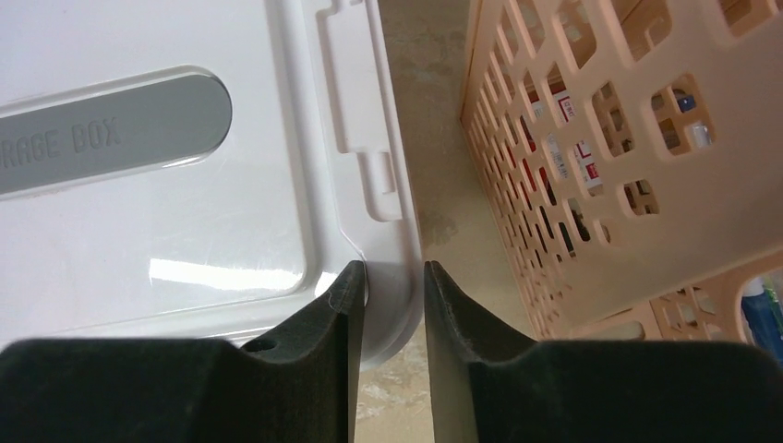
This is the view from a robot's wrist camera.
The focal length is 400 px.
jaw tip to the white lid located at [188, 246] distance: 8 cm
